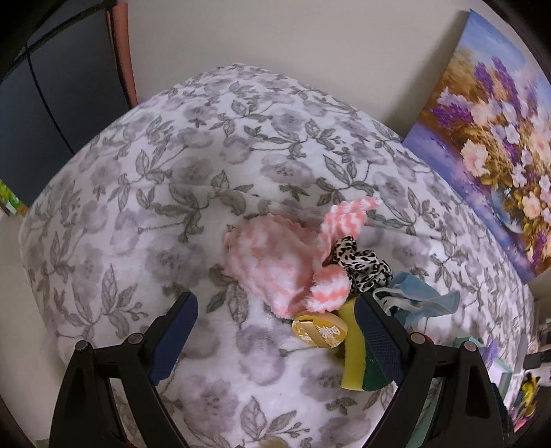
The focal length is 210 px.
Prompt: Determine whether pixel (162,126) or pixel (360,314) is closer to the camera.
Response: pixel (360,314)

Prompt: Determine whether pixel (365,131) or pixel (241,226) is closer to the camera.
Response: pixel (241,226)

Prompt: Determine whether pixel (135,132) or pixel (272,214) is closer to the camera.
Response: pixel (272,214)

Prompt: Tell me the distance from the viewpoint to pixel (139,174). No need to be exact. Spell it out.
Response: two hundred fifty-two millimetres

